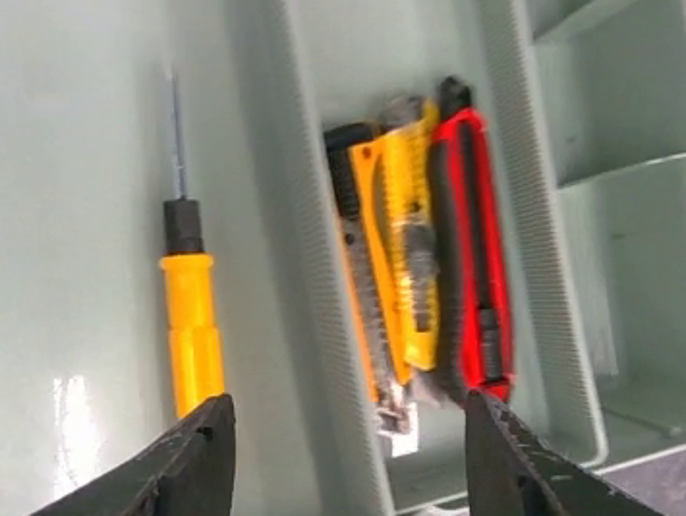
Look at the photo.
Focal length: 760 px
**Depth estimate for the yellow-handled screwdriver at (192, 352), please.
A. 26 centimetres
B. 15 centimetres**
A

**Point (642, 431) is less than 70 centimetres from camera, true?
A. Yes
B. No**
A

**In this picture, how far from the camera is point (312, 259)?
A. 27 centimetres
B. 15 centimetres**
A

